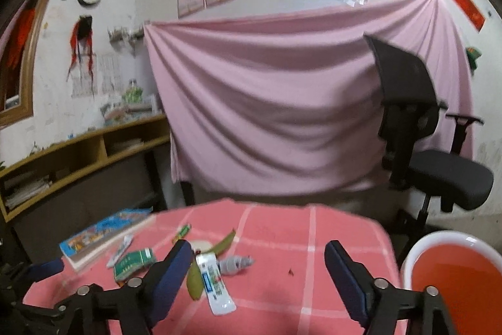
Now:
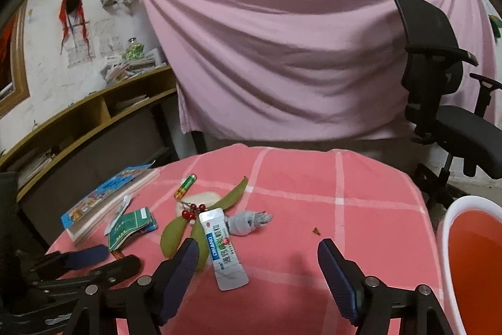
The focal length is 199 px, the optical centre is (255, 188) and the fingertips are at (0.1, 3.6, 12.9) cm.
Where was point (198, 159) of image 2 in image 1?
[192, 210]
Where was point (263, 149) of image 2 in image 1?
[248, 205]
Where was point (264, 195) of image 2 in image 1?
[249, 244]
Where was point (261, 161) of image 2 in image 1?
[247, 216]
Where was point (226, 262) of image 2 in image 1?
[218, 294]
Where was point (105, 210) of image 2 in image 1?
[106, 245]
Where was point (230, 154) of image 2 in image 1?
[220, 209]
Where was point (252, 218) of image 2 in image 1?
[239, 261]
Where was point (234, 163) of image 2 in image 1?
[224, 216]
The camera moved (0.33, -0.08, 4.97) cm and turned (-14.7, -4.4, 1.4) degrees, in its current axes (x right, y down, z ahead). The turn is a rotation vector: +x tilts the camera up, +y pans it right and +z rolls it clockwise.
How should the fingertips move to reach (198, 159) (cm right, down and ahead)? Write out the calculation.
Match in image 1: (192, 210)
Lens distortion: small
Corrected for the turn = (192, 210) rotated by (14.7, 4.4, -1.4) degrees = (208, 160)
Shift in x = 208 - 198 = 10 px
Pixels from centre = 208 - 255 = -47 px
Depth = (focal length × move right - pixels from centre × move ahead) / shift = (199 × 0.33 - (-47) × 4.97) / 10 = (65.67 - (-233.59)) / 10 = 299.26 / 10 = 29.9 cm
Right of the camera ≈ -9.0 cm
Down from the camera ≈ -4.5 cm
Offset = (right, down, depth) - fingertips = (-9.0, -4.5, 29.9) - (0.1, 3.6, 12.9) = (-9.1, -8.1, 17.0) cm
Is that point where the fingertips would close? no
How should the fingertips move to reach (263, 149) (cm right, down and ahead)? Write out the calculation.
Match in image 1: (248, 205)
Lens distortion: small
Corrected for the turn = (248, 205) rotated by (14.7, 4.4, -1.4) degrees = (263, 154)
Shift in y = 154 - 149 = 5 px, too small to triangulate
Depth by eye ≈ 29.1 cm
Right of the camera = (x - centre x) × depth / focal length = (263 - 255) × 29.1 / 199 = 1.2 cm
Down from the camera = (y - centre y) × depth / focal length = (149 - 188) × 29.1 / 199 = -5.7 cm
Offset = (right, down, depth) - fingertips = (1.2, -5.7, 29.1) - (0.1, 3.6, 12.9) = (1.1, -9.3, 16.2) cm
Is that point where the fingertips would close? no
